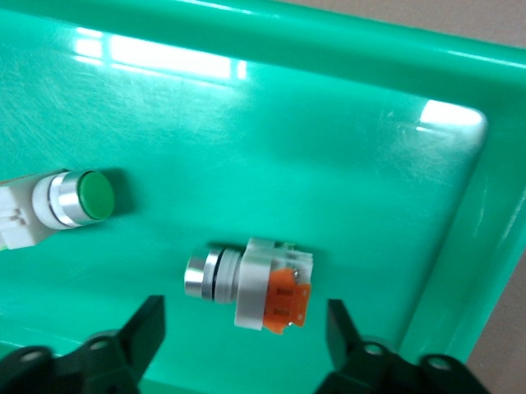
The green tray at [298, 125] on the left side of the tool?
nope

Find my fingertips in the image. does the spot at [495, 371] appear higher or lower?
lower

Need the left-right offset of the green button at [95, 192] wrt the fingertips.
73 mm to the left

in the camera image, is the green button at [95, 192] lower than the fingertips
nope

